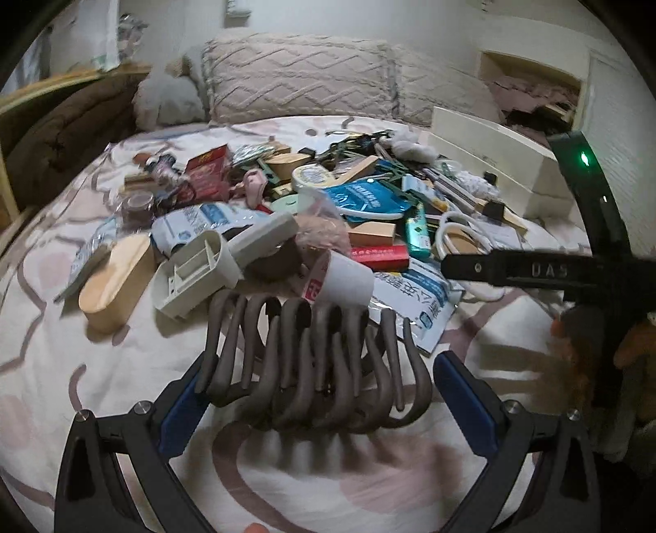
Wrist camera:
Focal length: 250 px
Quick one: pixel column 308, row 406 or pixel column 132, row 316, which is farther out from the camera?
Pixel column 132, row 316
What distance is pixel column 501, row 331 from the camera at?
151 millimetres
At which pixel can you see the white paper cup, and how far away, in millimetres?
column 349, row 279, 130 millimetres
